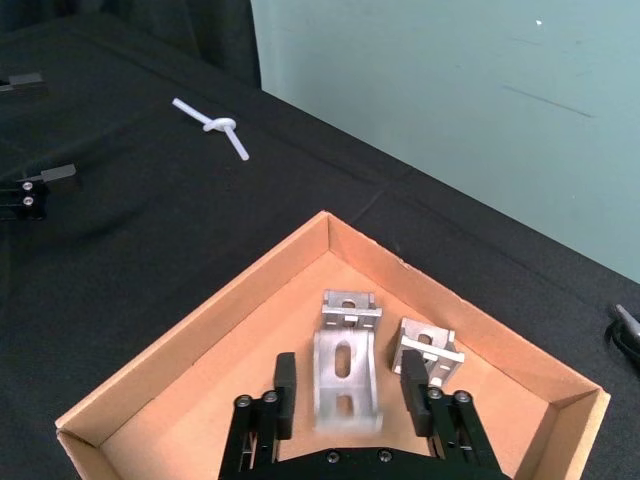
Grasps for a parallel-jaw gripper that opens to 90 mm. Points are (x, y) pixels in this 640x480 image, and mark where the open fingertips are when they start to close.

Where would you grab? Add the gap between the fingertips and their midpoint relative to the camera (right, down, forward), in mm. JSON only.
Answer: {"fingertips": [[276, 396], [408, 403]], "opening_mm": 77, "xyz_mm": [13, 93, 230]}

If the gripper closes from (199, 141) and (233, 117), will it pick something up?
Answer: Yes

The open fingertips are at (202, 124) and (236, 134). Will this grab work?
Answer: No

